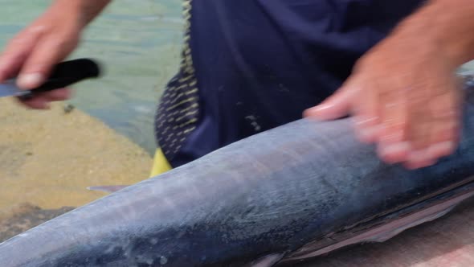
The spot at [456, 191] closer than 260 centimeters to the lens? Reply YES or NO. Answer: YES
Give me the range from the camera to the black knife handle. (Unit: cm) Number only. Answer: 126.9
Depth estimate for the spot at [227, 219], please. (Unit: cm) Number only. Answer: 106.3
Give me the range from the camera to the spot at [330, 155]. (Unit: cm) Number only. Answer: 110.6
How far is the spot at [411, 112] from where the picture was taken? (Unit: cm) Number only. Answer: 102.8
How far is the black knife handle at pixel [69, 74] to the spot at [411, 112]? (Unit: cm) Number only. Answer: 45.6
